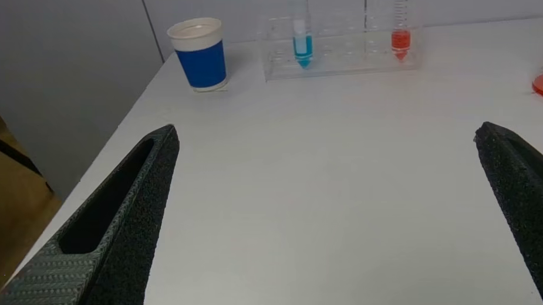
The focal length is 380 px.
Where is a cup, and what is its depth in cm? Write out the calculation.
Location: (195, 35)
Edge pixels: (193, 19), (200, 92)
Size in pixels = √((200 - 193)² + (92 - 19)²) = 73 px
Actual size ≈ 11.2 cm
Depth = focal length × actual size / size in pixels = 380 × 11.2 / 73 = 58.3 cm
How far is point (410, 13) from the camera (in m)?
0.696
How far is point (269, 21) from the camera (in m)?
0.702
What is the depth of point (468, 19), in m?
0.701
